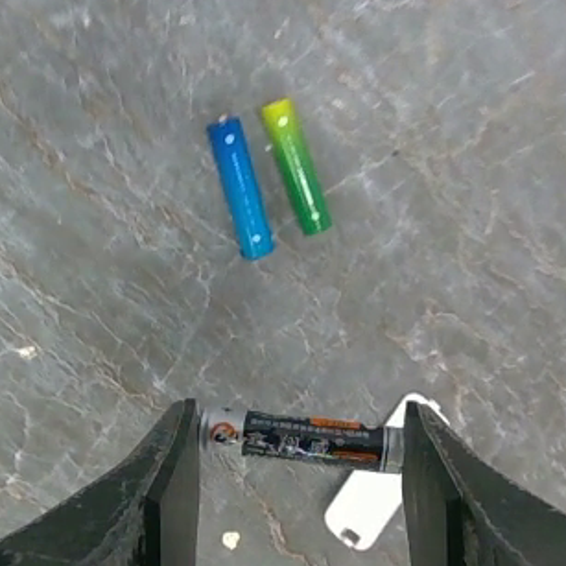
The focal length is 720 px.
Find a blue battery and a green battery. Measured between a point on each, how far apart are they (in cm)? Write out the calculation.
Blue battery: at (242, 187), depth ≈ 21.7 cm
Green battery: at (297, 166), depth ≈ 22.3 cm
Offset in the image plane ≈ 1.8 cm
Depth offset = 22.3 − 21.7 = 0.6 cm
Total distance = √(offset in the image plane² + depth offset²) = √(1.8² + 0.6²) = 1.9 cm
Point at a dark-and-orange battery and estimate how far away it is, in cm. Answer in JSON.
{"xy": [299, 436], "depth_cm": 14.7}
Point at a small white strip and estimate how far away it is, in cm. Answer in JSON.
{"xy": [367, 502], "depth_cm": 27.0}
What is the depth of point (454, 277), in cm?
27.0
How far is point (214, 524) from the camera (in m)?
0.25
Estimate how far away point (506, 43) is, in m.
0.26
